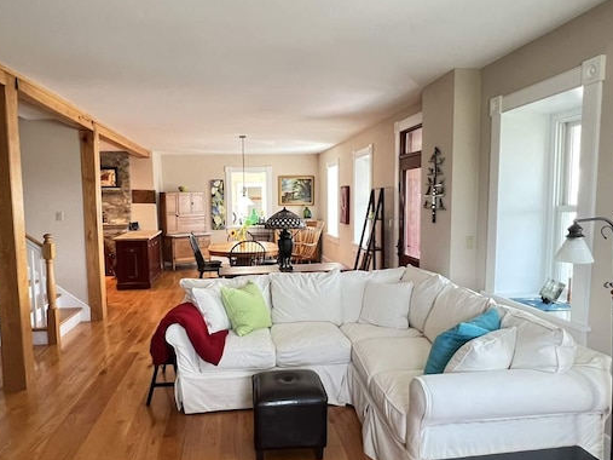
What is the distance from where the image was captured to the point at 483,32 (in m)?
2.84

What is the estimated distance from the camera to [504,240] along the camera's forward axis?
3.49 m

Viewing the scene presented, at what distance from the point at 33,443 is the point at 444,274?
3.27 m

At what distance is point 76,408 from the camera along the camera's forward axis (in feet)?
10.1

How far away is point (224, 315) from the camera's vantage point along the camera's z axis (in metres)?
3.30

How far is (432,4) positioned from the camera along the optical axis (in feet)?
7.83

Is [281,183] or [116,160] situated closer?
[116,160]

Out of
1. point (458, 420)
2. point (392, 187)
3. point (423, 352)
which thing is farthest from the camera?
point (392, 187)

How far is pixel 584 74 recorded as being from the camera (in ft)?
8.61

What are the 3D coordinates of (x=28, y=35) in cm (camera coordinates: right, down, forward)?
(-169, -118, 261)

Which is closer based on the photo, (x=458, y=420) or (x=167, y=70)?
(x=458, y=420)

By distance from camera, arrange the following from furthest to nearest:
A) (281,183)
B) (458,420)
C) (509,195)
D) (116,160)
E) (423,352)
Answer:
(281,183), (116,160), (509,195), (423,352), (458,420)

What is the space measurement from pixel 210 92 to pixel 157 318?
2.91 meters

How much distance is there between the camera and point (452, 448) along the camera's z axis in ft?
6.80

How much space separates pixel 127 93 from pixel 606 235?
3.89 metres

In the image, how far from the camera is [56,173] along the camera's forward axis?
5289mm

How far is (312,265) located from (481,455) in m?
3.46

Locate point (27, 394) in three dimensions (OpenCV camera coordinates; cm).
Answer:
(-220, 129, 331)

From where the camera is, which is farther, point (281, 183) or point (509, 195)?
point (281, 183)

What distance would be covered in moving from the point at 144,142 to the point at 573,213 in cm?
636

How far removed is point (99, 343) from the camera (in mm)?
4504

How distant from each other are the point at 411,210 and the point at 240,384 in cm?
295

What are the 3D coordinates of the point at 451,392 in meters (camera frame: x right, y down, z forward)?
(0.65, 0.74, 2.02)
